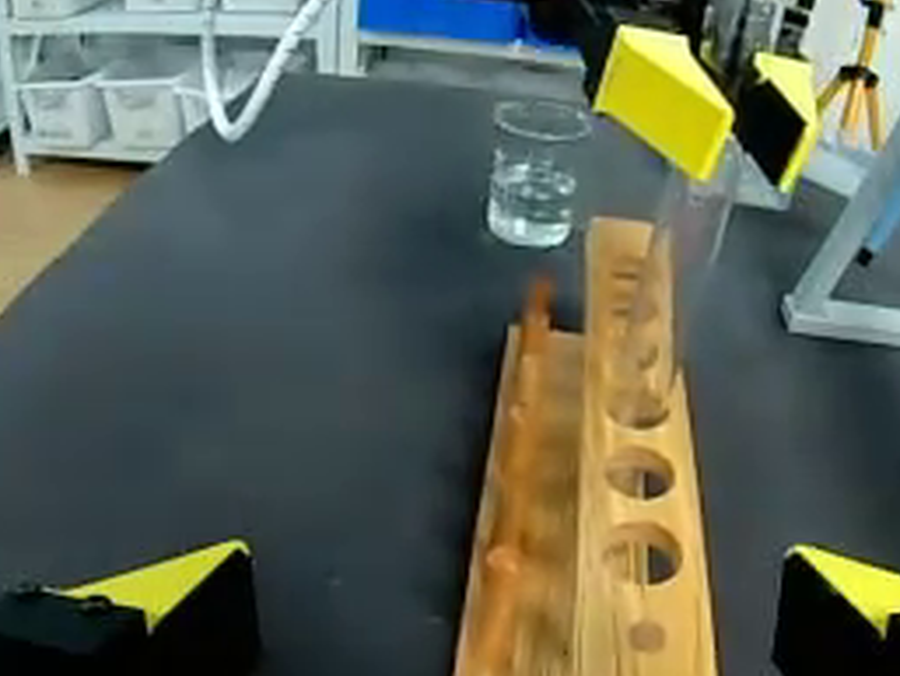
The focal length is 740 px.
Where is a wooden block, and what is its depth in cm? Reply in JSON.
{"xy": [642, 660], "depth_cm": 16.1}
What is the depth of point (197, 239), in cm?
45.8
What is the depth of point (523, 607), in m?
0.249
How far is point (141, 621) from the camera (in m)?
0.070
